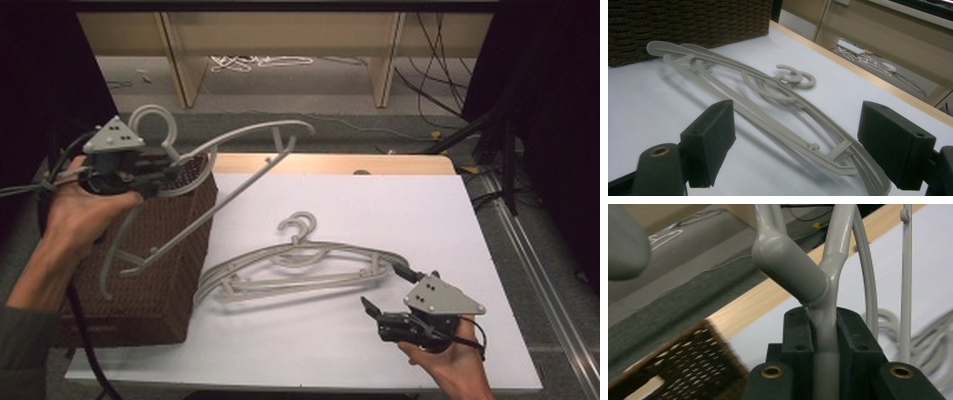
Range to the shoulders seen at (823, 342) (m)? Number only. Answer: 0.088
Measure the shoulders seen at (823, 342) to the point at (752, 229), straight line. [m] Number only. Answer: 1.977
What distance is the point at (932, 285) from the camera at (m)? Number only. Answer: 0.452
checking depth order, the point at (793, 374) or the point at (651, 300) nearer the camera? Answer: point at (793, 374)
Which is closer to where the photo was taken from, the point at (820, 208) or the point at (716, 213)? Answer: point at (820, 208)
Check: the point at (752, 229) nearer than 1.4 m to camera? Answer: no
